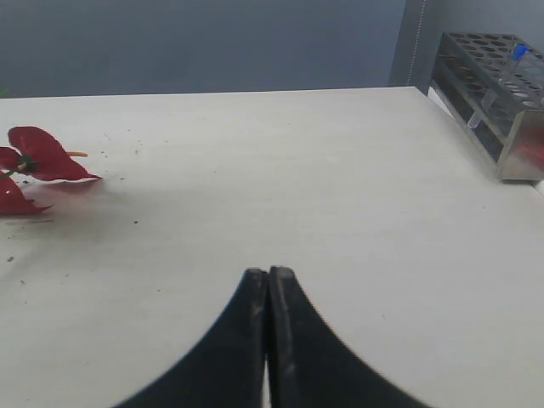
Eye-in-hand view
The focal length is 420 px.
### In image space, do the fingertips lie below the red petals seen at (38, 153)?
yes

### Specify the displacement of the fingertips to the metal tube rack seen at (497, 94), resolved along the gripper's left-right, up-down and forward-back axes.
right 10 inches, up 0 inches, forward 14 inches

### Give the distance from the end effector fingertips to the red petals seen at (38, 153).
14 inches

